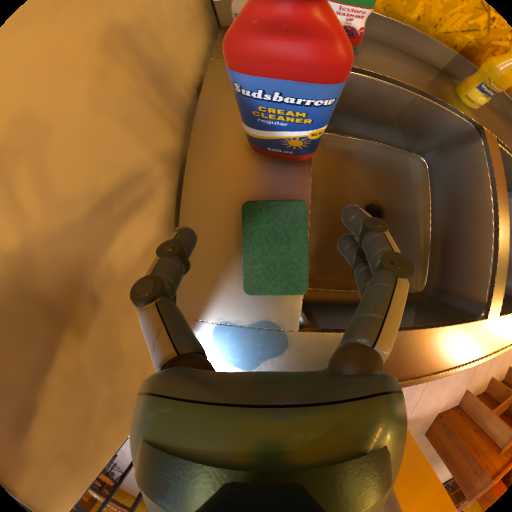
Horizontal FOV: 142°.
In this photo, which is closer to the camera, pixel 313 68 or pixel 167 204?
pixel 313 68

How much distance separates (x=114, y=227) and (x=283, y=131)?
0.529 feet

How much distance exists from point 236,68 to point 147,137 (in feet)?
0.384

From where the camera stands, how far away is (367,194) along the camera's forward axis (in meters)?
0.439

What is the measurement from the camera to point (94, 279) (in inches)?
4.69

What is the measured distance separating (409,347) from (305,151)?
11.70 inches

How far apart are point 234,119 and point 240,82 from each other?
0.139 meters

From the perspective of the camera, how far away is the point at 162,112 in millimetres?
170

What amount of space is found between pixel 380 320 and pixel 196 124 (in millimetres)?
286

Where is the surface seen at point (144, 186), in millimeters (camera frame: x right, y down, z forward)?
(-108, -67, 172)

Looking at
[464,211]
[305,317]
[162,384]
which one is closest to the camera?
[162,384]

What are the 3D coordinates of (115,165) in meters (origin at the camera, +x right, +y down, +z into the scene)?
(-0.111, -0.071, 0.126)

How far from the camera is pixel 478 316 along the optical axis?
0.716 ft

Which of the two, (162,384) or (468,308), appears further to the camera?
(468,308)

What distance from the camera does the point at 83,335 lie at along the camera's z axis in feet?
0.340

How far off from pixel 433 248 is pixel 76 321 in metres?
0.679

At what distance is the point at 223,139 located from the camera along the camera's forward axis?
22.7cm

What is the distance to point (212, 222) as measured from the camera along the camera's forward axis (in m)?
0.234

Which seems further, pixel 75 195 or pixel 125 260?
pixel 125 260

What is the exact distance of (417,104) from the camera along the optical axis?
23.0 centimetres

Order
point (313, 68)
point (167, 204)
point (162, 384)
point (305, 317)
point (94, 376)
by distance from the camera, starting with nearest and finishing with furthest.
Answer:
point (162, 384), point (313, 68), point (94, 376), point (167, 204), point (305, 317)

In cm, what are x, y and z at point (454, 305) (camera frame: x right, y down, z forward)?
(43.9, 10.9, 29.8)

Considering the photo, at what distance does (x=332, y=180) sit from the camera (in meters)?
0.445
